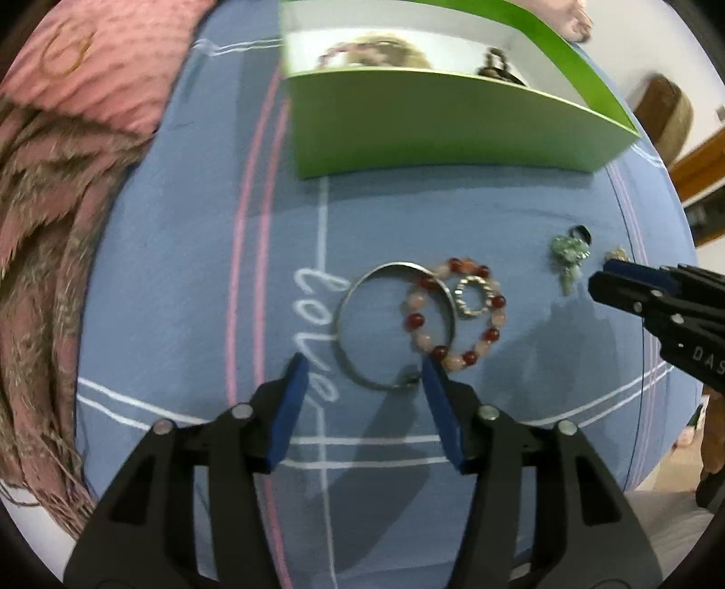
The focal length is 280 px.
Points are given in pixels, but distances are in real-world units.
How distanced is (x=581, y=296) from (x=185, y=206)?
0.266 m

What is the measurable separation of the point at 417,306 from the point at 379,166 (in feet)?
0.268

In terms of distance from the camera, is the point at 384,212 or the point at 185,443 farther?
the point at 384,212

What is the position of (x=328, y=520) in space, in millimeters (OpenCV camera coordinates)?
(-18, 123, 110)

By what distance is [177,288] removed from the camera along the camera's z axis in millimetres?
126

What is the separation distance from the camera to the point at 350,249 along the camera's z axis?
5.56 inches

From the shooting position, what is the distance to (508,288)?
0.483ft

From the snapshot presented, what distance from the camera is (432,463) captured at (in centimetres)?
12.3

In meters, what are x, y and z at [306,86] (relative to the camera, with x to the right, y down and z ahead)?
(-0.021, -0.075, 0.081)

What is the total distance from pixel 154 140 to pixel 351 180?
0.155 m

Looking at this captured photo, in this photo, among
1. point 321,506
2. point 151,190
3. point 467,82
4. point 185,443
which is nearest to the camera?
point 185,443

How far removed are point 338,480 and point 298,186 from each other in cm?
15.8

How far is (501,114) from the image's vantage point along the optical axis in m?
0.111

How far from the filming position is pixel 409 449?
12.3 cm

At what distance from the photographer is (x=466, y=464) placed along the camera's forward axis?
6.2 centimetres

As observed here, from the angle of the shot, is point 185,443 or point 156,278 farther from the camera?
point 156,278

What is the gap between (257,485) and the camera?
0.110 metres
